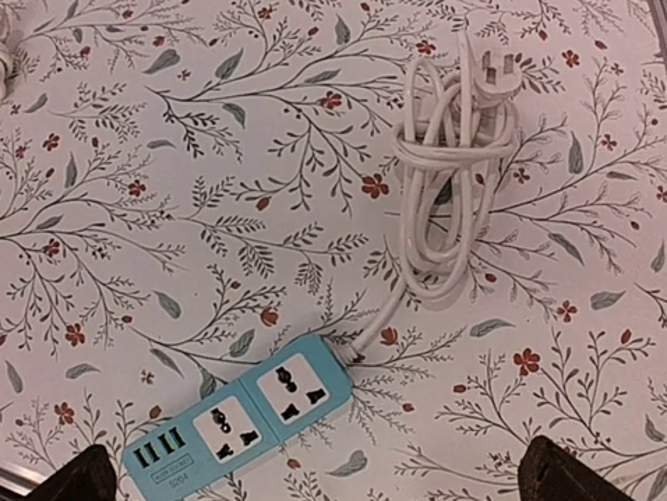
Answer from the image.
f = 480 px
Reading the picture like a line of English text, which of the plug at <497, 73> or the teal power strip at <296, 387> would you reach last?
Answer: The plug.
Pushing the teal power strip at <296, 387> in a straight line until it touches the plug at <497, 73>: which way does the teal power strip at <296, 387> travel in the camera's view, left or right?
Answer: Right.
